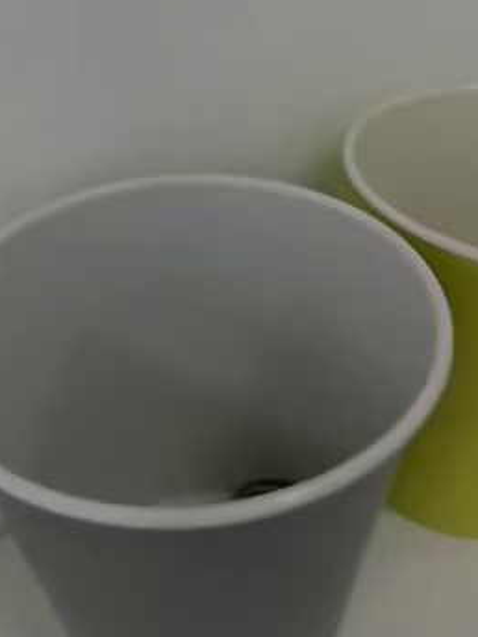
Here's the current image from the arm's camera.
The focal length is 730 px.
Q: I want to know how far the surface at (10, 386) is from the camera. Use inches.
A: Around 12.9 inches.
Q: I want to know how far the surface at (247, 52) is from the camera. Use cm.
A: That's 38.7 centimeters.
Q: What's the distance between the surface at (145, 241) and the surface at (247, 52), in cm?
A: Somewhere around 11.7 centimeters.
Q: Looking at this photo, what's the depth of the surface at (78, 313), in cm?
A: Close to 36.1 centimeters.
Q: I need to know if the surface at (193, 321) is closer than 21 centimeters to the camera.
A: no
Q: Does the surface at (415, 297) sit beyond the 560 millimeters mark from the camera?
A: no
